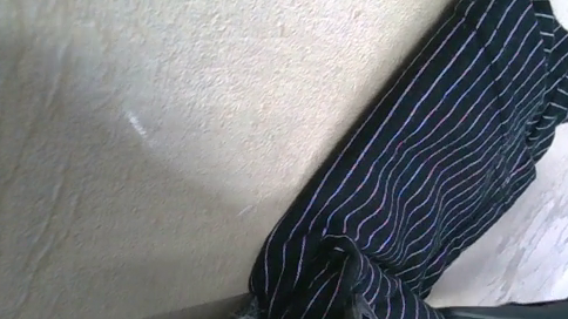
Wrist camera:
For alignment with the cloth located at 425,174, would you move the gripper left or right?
right
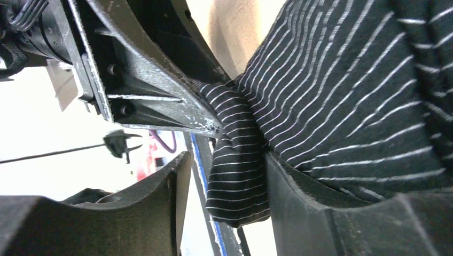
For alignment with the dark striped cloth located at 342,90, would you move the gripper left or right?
right
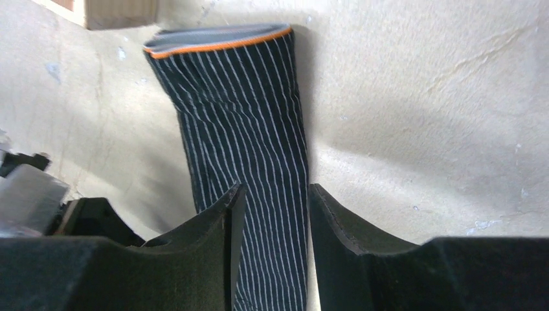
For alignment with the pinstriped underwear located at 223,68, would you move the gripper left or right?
left
